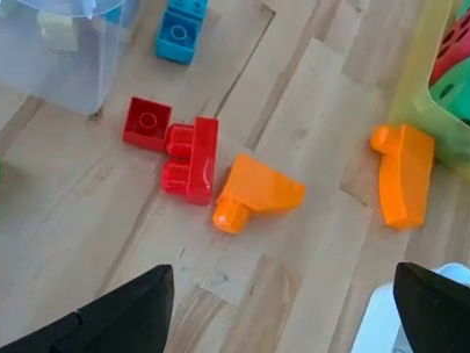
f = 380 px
Q1. After trading the spots of the orange block @ (405, 145) and the red block @ (192, 139), which way would the orange block @ (405, 145) have moved in the picture, right or left?
A1. left

Q2. Which one, the red block @ (192, 139) or the orange block @ (405, 145), is not the rightmost of the two?
A2. the red block

